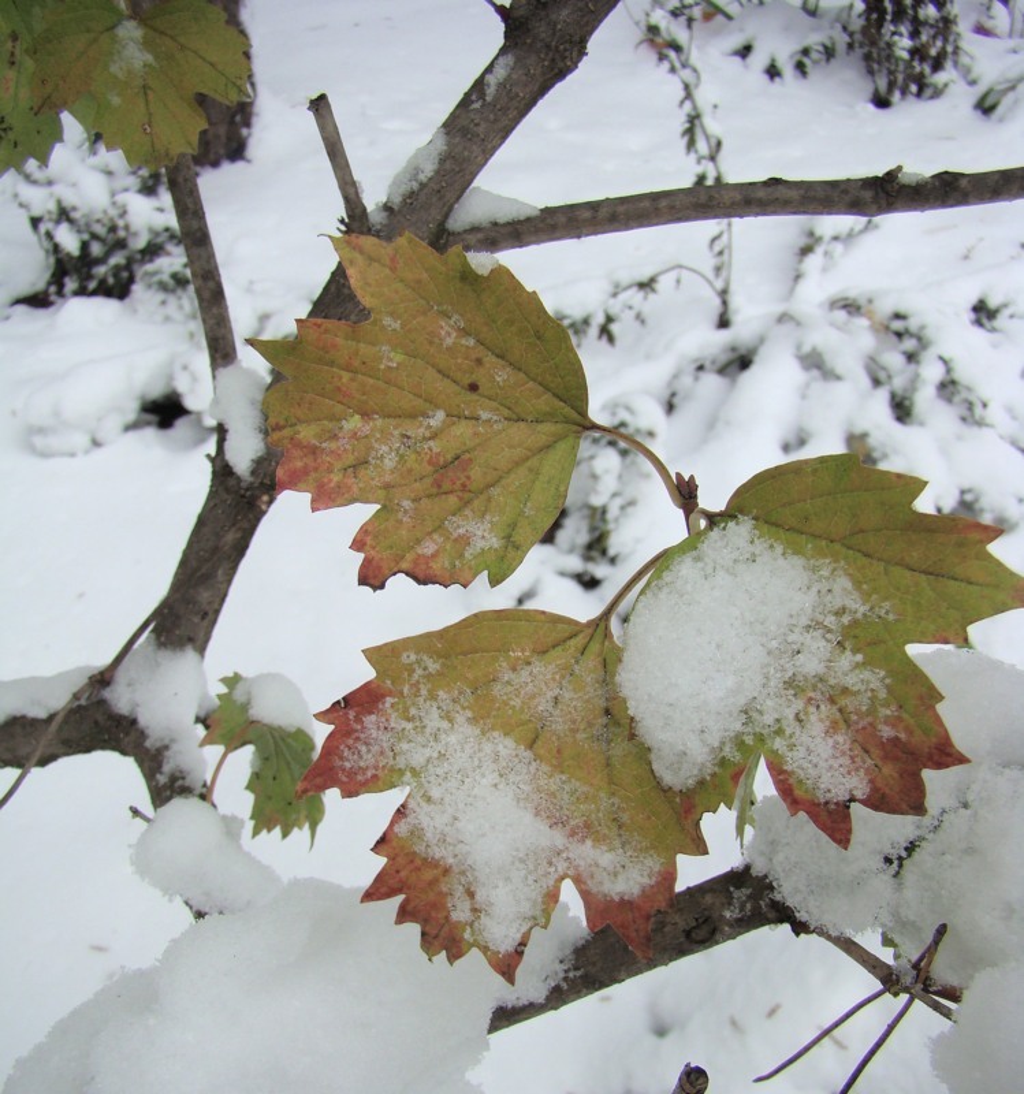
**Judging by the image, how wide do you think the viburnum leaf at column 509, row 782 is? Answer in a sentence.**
Measured across, the viburnum leaf at column 509, row 782 comes to 0.078 meters.

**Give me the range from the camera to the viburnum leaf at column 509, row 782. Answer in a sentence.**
From the viewpoint of this photo, the viburnum leaf at column 509, row 782 is 0.210 meters away.

